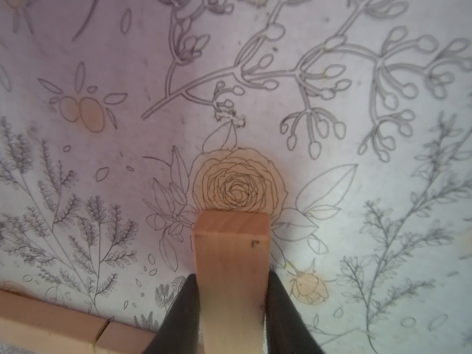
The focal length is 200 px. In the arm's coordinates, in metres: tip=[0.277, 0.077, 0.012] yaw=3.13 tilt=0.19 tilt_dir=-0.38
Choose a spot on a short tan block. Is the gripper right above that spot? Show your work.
Short tan block: pixel (37, 326)
Going straight down, the gripper lands at: (233, 286)
Error right in the picture ≈ -0.123 m
Error up in the picture ≈ -0.048 m
Picture right, in the arm's axes = (cos(yaw), sin(yaw)) = (cos(3.13), sin(3.13)) = (-1.000, 0.012)
Picture up, in the arm's axes = (-sin(yaw), cos(yaw)) = (-0.012, -1.000)
Move = error right * picture right + error up * picture up = -0.123 * (-1.000, 0.012) + (-0.048) * (-0.012, -1.000) = (0.124, 0.047) m
New position = tip + move = (0.277, 0.077) + (0.124, 0.047) = (0.401, 0.124) m
Distance to move = sqrt(0.124^2 + 0.047^2) = 0.133 m
Lined up (within 0.02 m)? 0.133 >= 0.02, so no
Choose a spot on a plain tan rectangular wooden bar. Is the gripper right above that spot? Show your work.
Plain tan rectangular wooden bar: pixel (232, 235)
Going straight down, the gripper lands at: (233, 286)
Error right in the picture ≈ 0.001 m
Error up in the picture ≈ 0.035 m
Picture right, in the arm's axes = (cos(yaw), sin(yaw)) = (cos(3.13), sin(3.13)) = (-1.000, 0.012)
Picture up, in the arm's axes = (-sin(yaw), cos(yaw)) = (-0.012, -1.000)
Move = error right * picture right + error up * picture up = 0.001 * (-1.000, 0.012) + 0.035 * (-0.012, -1.000) = (-0.001, -0.035) m
New position = tip + move = (0.277, 0.077) + (-0.001, -0.035) = (0.276, 0.042) m
Distance to move = sqrt((-0.001)^2 + (-0.035)^2) = 0.035 m
Lined up (within 0.02 m)? 0.035 >= 0.02, so no
